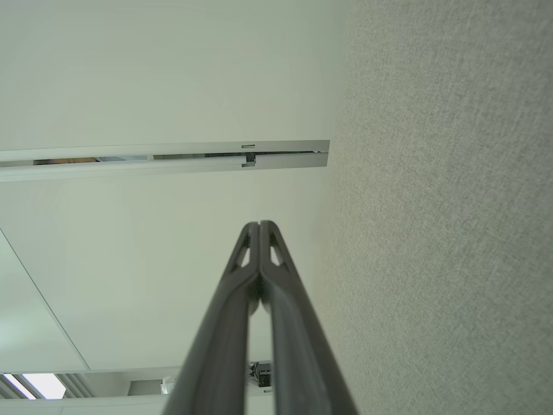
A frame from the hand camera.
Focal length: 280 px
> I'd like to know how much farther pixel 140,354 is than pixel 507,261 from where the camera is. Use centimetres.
102.0 centimetres.
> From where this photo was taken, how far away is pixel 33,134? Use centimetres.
64.8 centimetres.
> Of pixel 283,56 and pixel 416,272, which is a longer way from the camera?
Pixel 283,56.
